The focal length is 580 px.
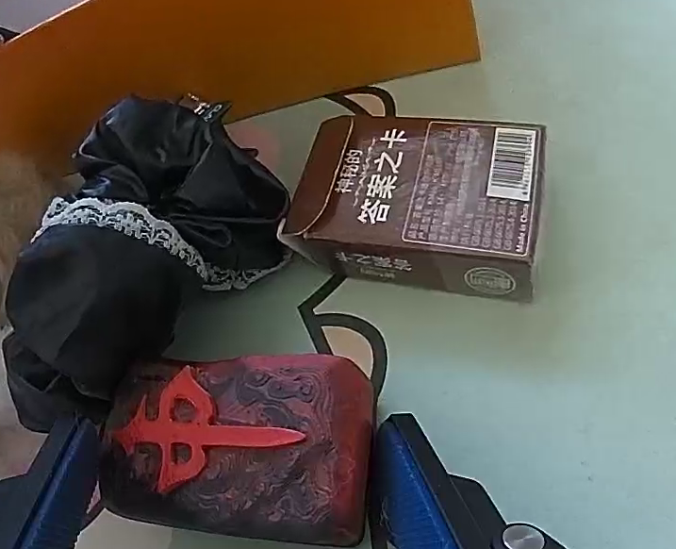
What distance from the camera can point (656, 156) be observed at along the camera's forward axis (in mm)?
159

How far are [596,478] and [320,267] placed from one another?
0.317 ft

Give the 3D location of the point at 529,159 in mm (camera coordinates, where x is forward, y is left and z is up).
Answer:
(146, -51, 29)

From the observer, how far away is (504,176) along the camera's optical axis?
14.6 centimetres

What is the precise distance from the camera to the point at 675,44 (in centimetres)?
17.5

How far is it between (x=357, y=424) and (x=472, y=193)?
0.07 meters

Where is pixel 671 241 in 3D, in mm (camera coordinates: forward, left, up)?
(146, -96, 9)

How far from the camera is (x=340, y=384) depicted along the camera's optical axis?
0.392ft

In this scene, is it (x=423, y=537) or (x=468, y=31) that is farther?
(x=468, y=31)

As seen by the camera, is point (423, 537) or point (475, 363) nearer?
point (423, 537)

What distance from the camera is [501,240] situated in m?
0.14

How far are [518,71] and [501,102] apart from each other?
16 mm

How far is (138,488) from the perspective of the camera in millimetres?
119

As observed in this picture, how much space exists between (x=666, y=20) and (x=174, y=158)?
0.18 m

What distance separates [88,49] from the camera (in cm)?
17.1

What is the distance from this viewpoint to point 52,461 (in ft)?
0.30

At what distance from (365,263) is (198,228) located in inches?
1.81

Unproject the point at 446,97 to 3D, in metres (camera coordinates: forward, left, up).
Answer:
(0.193, -0.039, 0.060)

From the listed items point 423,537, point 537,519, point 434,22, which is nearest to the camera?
point 423,537

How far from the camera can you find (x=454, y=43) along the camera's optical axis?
0.19 m

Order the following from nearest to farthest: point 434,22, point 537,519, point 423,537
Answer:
point 423,537
point 537,519
point 434,22

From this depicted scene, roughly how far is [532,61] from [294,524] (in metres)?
0.17

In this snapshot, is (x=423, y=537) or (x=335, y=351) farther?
(x=335, y=351)
